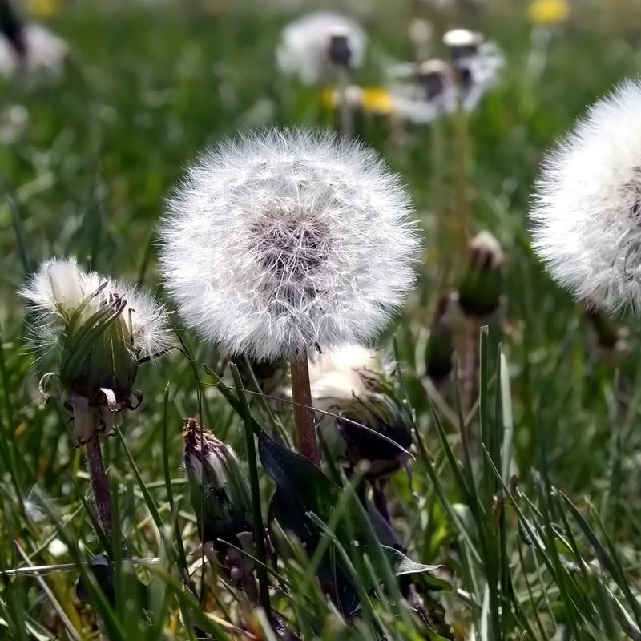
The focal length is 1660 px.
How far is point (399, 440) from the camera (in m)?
0.282
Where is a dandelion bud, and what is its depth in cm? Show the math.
Pixel: (92, 332)
Edge pixels: (43, 264), (134, 400)
Size in pixels = sqrt((134 - 43)**2 + (400 - 264)**2) = 164 px
Actual size ~ 2.5 cm
Distance = focal length * actual size / size in pixels = 1660 * 2.5 / 164 = 25.3 cm
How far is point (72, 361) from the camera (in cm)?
25.1
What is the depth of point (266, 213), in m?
0.275
